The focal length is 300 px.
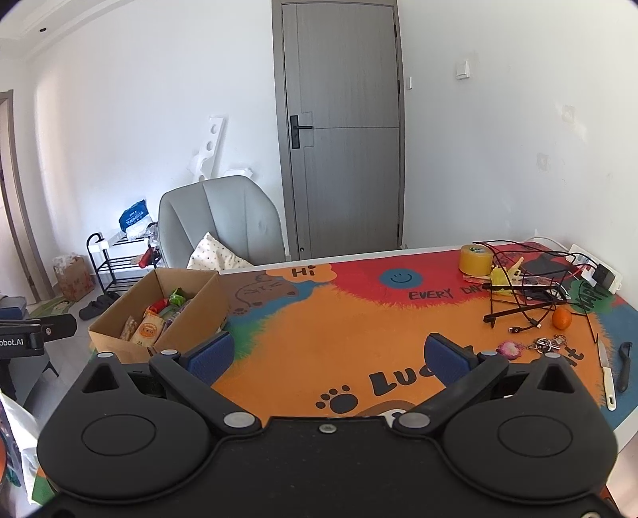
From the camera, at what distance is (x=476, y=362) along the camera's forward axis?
88 millimetres

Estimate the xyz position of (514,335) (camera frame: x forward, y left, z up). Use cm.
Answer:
(42.2, -31.5, -12.3)

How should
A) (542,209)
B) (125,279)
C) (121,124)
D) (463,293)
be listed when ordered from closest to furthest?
(463,293), (542,209), (121,124), (125,279)

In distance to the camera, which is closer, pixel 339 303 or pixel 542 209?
pixel 339 303

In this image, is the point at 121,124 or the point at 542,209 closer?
the point at 542,209

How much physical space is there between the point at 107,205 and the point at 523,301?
8.368 feet

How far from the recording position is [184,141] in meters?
1.734

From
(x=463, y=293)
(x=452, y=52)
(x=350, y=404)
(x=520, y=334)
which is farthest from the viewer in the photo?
(x=452, y=52)

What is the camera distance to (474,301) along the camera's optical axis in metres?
0.523

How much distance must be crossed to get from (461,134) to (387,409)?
127.6 cm

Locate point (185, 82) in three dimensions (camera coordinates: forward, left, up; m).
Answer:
(1.557, 0.950, 1.204)

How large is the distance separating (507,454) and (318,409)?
33.7 centimetres

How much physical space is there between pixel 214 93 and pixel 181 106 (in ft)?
0.813

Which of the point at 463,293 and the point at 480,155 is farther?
the point at 480,155

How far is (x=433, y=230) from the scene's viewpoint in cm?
166.3

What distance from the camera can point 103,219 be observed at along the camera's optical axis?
1.868 metres

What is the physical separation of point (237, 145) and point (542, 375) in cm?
202.8

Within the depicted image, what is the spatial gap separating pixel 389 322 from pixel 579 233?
649 millimetres

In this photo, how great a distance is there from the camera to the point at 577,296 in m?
0.488

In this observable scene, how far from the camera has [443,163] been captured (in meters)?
1.422

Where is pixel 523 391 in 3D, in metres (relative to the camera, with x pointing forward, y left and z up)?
(0.060, -0.051, -0.034)

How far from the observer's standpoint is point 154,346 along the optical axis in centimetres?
30.5

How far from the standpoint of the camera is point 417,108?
1612mm
